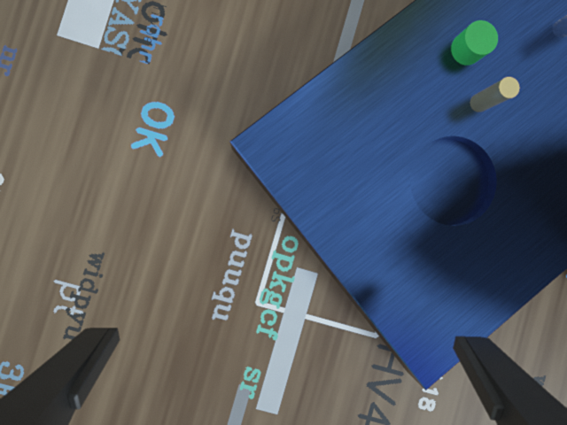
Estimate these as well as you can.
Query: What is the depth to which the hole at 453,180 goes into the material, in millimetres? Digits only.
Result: 5
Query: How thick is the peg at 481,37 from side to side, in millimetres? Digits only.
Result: 13
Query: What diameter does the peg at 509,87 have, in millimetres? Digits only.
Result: 7
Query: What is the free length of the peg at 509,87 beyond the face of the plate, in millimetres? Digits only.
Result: 18
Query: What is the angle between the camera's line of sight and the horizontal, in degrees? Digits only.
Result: 85
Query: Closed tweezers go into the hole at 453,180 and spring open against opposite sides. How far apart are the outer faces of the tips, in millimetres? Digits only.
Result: 35
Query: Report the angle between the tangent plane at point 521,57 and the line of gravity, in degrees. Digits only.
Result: 90
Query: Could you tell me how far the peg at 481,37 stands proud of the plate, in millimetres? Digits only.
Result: 10
